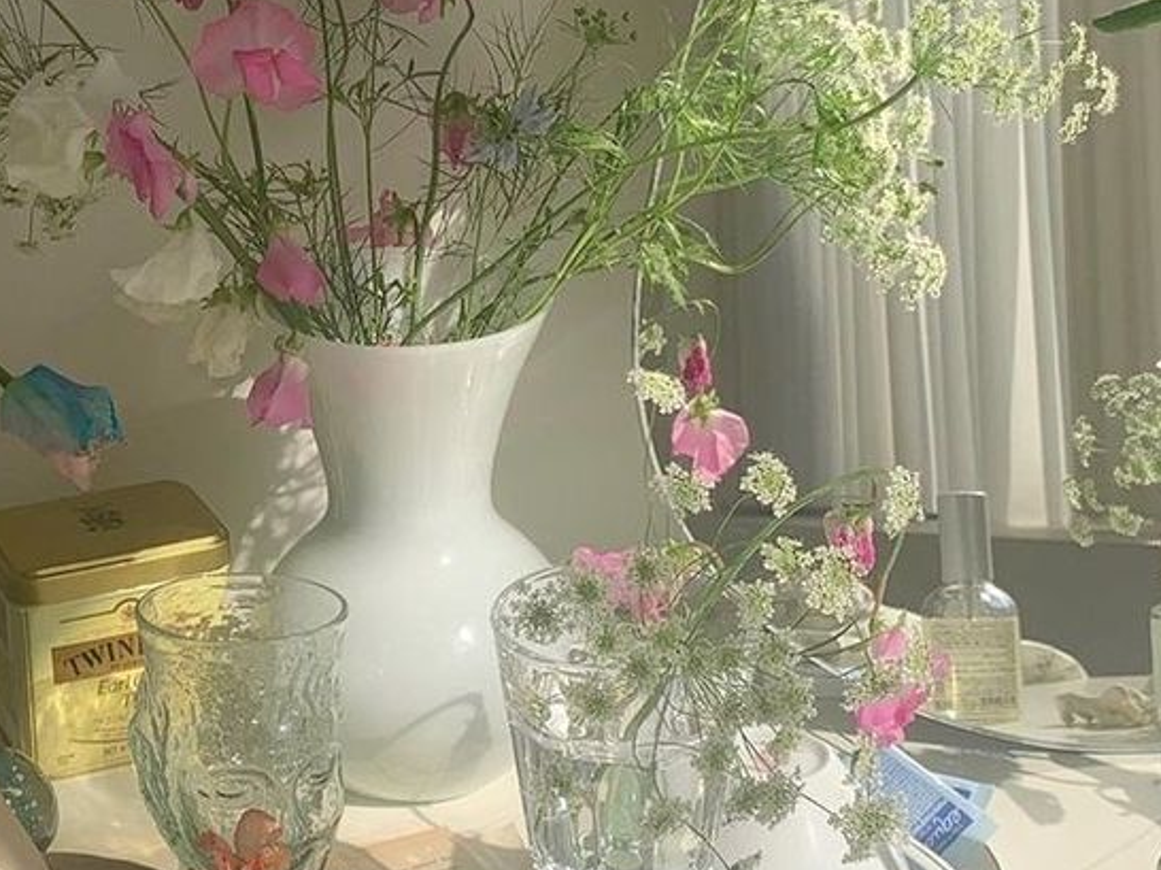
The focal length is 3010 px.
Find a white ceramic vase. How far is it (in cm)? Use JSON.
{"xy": [417, 556], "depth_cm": 105.6}
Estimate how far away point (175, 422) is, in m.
1.197
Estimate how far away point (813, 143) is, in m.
1.016
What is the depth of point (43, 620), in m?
1.067
